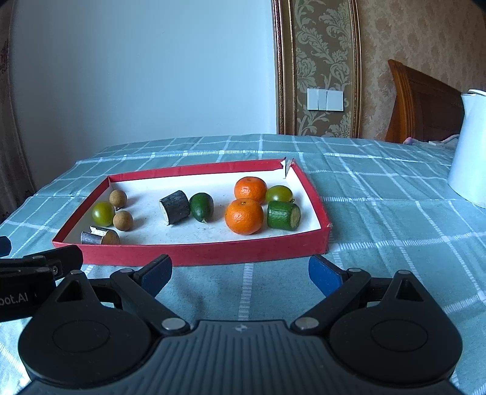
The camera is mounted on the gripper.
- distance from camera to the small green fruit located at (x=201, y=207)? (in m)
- Around 0.265m.
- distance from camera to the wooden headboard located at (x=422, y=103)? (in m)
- Around 0.805m.
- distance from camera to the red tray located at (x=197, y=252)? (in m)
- Around 0.200m.
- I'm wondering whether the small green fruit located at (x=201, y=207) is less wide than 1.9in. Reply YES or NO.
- YES.
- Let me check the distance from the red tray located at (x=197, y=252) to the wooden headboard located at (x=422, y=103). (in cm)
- Around 127.1cm.
